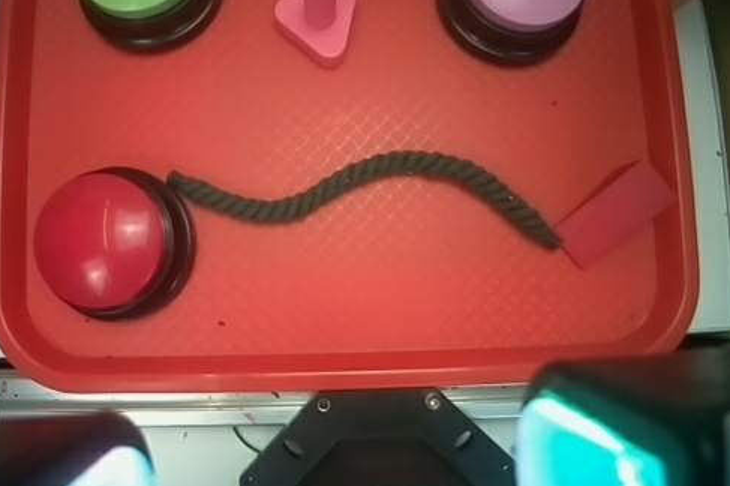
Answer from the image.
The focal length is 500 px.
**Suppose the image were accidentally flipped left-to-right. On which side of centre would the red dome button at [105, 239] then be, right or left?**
Right.

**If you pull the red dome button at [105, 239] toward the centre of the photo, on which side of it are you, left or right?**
Right.

